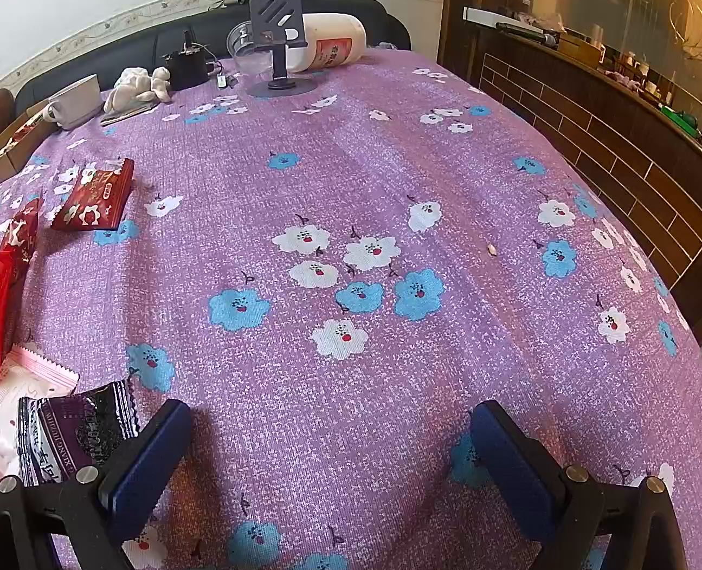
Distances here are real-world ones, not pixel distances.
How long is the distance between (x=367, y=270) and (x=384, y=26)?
150.5cm

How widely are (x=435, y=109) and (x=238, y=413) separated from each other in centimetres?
29.4

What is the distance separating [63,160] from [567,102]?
3.386 ft

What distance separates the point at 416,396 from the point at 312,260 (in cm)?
7.9

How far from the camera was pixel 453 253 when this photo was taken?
0.151m

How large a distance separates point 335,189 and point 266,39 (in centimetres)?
25.3

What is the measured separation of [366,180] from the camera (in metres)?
0.201

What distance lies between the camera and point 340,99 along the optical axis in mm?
297

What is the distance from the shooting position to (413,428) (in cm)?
10.6

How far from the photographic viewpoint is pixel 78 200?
0.172 meters

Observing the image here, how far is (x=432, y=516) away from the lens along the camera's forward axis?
86 millimetres

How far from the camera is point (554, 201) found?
0.574 ft

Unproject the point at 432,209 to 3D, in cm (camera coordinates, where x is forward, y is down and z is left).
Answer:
(16.7, -3.9, -4.3)

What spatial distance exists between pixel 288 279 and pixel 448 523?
0.118m

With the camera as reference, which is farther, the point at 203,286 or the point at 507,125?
the point at 507,125

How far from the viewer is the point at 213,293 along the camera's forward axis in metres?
0.142

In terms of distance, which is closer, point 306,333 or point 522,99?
point 306,333

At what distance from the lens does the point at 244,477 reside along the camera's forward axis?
0.302ft

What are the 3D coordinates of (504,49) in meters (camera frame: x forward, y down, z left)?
(0.828, -0.803, -0.528)

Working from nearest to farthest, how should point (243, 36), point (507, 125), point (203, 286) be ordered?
point (203, 286)
point (507, 125)
point (243, 36)

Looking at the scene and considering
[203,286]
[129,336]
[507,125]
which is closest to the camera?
[129,336]

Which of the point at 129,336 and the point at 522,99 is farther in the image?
the point at 522,99

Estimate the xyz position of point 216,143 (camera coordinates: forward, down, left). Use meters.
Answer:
(0.238, -0.117, 0.107)
